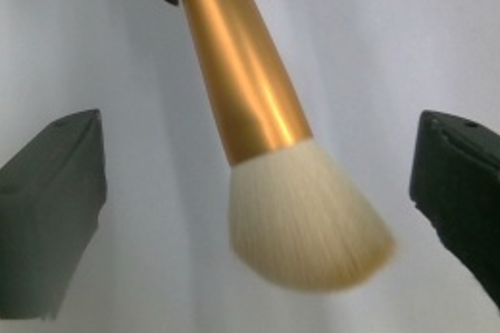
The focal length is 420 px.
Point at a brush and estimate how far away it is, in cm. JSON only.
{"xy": [310, 235], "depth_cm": 8.9}
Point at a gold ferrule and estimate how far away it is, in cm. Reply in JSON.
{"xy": [262, 122], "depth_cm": 9.6}
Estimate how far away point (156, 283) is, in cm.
16.7
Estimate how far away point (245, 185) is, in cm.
9.6
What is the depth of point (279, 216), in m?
0.09
